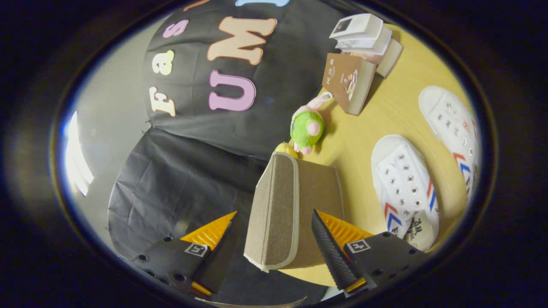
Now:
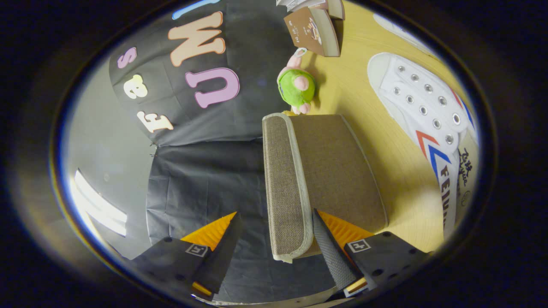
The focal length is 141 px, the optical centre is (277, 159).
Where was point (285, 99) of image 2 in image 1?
[293, 135]
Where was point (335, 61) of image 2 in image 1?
[351, 118]
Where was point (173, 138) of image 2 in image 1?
[170, 125]
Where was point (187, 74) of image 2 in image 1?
[213, 72]
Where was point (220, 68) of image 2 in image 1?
[245, 79]
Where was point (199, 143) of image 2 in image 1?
[192, 140]
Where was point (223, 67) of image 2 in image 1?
[248, 79]
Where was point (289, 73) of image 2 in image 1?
[306, 115]
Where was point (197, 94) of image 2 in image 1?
[212, 94]
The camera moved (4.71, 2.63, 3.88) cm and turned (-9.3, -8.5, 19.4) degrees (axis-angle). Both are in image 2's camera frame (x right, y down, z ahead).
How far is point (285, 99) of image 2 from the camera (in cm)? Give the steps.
In image 1: (293, 135)
Lens distortion: too large to triangulate
Estimated depth ≈ 40.4 cm
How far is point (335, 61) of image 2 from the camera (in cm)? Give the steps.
In image 1: (351, 118)
Lens distortion: too large to triangulate
Estimated depth ≈ 23.3 cm
